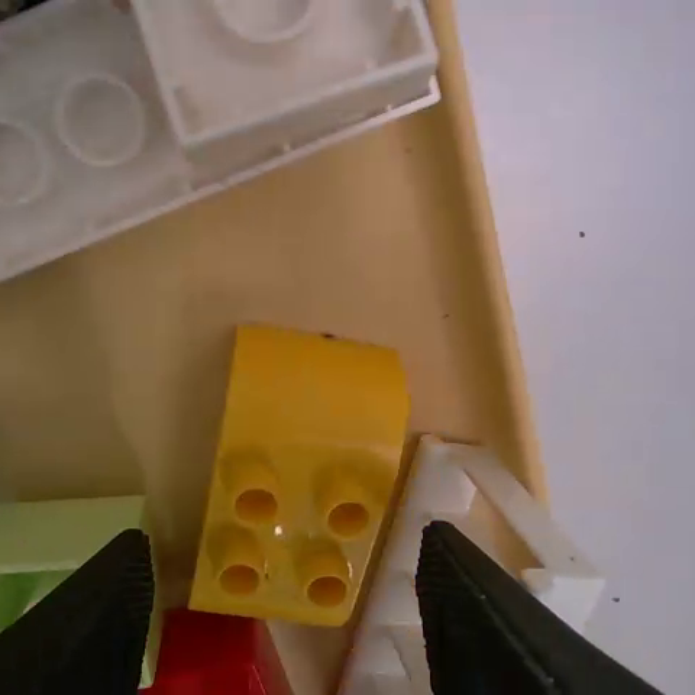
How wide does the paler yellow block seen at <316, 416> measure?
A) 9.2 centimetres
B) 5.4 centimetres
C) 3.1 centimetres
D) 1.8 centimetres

C) 3.1 centimetres

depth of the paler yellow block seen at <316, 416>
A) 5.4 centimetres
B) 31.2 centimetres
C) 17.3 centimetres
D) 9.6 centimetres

D) 9.6 centimetres

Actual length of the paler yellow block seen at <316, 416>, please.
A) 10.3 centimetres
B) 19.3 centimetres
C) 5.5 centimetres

C) 5.5 centimetres

